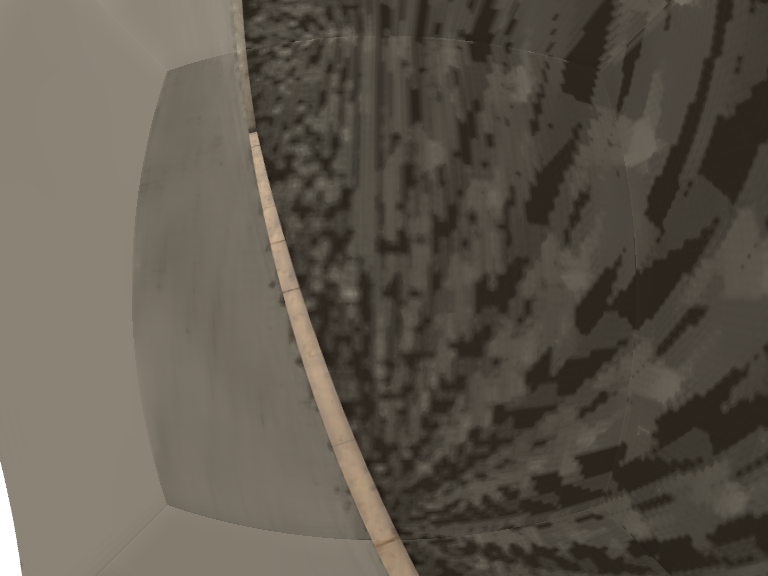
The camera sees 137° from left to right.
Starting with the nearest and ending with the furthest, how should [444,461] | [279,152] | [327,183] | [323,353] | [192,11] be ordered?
[192,11]
[444,461]
[327,183]
[279,152]
[323,353]

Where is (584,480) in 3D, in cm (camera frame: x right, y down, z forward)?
(6.3, 6.0, 7.4)

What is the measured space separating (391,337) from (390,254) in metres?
0.072

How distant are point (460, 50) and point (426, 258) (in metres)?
0.089

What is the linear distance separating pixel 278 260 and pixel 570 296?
156.7 cm

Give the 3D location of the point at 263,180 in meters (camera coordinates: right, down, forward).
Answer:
(-0.844, -0.753, 2.058)

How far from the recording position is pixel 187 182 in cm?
6.1

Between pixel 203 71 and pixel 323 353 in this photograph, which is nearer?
pixel 203 71

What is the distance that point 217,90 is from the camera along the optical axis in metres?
0.156

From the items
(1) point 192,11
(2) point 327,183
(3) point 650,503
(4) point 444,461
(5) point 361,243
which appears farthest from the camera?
(2) point 327,183

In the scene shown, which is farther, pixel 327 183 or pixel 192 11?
pixel 327 183

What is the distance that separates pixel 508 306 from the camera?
97 mm

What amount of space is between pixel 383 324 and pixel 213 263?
178 millimetres

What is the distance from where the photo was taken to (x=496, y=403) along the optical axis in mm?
118

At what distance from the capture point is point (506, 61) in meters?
0.064

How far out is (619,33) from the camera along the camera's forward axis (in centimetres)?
3.5

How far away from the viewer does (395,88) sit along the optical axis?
0.121m

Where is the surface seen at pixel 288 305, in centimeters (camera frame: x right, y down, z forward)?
(-41.2, 7.5, 134.3)

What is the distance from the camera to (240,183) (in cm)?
24.8

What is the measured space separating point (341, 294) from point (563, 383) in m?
0.323

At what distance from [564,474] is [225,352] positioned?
10.9 cm

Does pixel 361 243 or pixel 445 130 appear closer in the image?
pixel 445 130

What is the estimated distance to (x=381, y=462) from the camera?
1.718 ft
